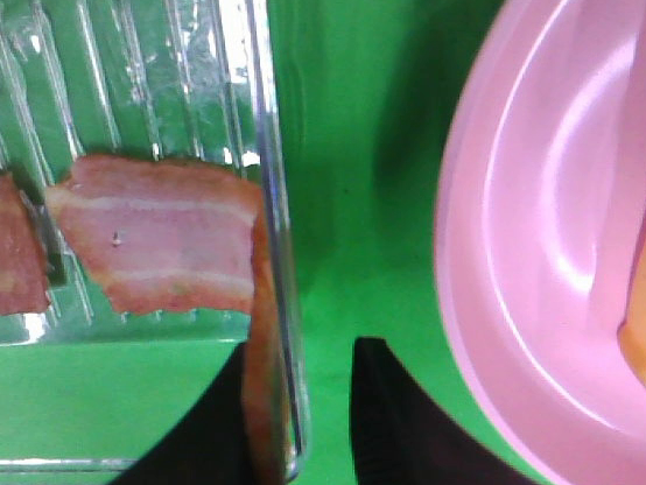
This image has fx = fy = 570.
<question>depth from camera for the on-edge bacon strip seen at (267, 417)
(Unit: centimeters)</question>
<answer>Roughly 8.7 cm from the viewpoint.</answer>
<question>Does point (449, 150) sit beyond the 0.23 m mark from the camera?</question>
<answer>No.</answer>
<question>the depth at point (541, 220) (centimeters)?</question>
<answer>Depth: 15.4 cm.</answer>
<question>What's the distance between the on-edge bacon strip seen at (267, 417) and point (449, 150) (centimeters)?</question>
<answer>6.7 cm</answer>
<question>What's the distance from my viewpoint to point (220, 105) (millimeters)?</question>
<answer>It's 148 mm away.</answer>
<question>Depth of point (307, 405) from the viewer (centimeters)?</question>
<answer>The depth is 19.5 cm.</answer>
